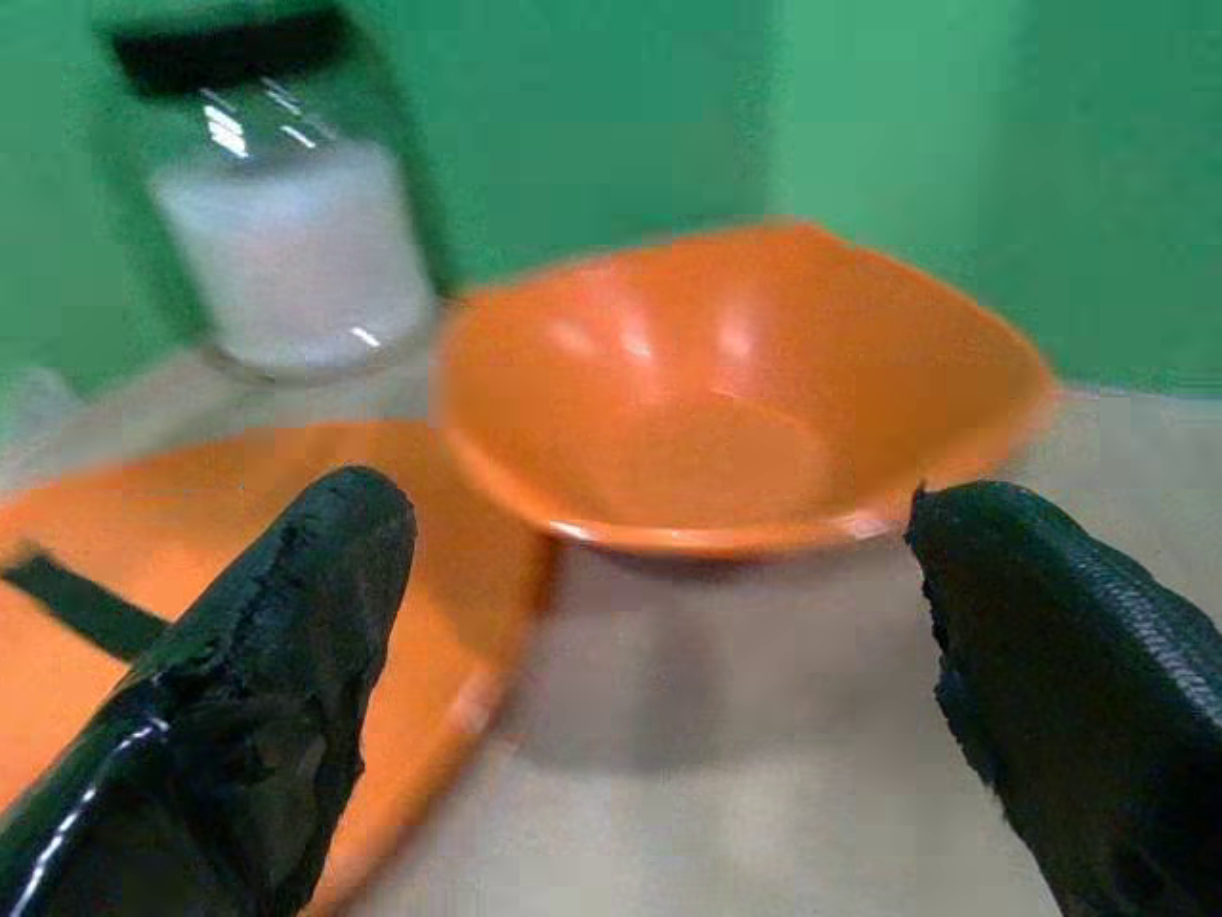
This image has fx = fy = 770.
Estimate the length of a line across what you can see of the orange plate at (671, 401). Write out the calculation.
Physical span ≈ 18.5 cm
Opposite edges: (443, 434), (1035, 350)
Span in the image = √((1035 - 443)² + (434 - 350)²) = 598 px
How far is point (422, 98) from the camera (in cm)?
38.0
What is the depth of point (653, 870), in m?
0.180
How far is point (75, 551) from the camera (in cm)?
29.1
